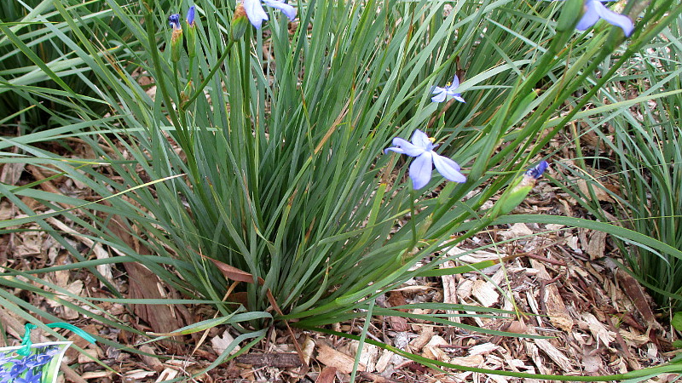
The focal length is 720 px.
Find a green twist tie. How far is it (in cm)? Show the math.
Location: (66, 326)
Endpoints: (21, 340), (91, 334)
Apparent span = sqrt((91 - 21)^2 + (340 - 334)^2) = 70 px
Real span: about 4.4 cm
Distance from the camera = focal length * real span / apparent span = 720 * 4.4 / 70 = 45.3 cm
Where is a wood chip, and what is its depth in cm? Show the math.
Location: (552, 300)
Endpoints: (534, 259), (567, 331)
Apparent span = sqrt((567 - 534)^2 + (331 - 259)^2) = 79 px
Real span: about 6.9 cm
Distance from the camera = focal length * real span / apparent span = 720 * 6.9 / 79 = 62.9 cm
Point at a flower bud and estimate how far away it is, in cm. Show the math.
Location: (518, 191)
Endpoints: (493, 216), (546, 162)
Apparent span = sqrt((546 - 493)^2 + (216 - 162)^2) = 76 px
Real span: about 3.6 cm
Distance from the camera = focal length * real span / apparent span = 720 * 3.6 / 76 = 34.1 cm
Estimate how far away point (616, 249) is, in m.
0.689
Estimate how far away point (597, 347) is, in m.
0.609
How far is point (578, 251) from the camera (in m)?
0.680
